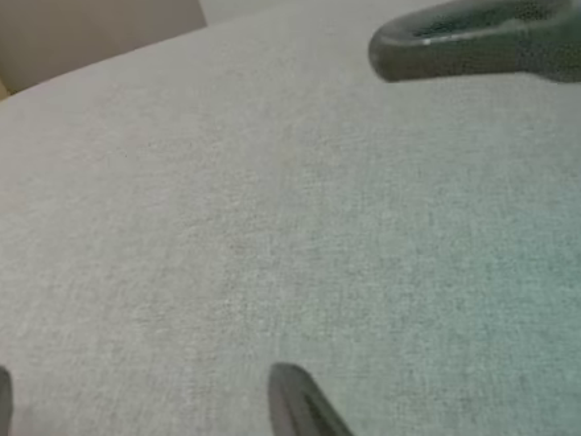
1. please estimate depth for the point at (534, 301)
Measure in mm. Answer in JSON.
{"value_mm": 222}
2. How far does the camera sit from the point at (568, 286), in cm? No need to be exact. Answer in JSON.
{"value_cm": 23}
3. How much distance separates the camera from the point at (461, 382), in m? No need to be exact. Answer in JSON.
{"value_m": 0.20}
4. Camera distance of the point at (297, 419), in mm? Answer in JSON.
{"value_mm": 92}
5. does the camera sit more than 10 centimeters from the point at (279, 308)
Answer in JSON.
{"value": true}
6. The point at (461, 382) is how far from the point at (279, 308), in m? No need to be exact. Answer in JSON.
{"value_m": 0.06}
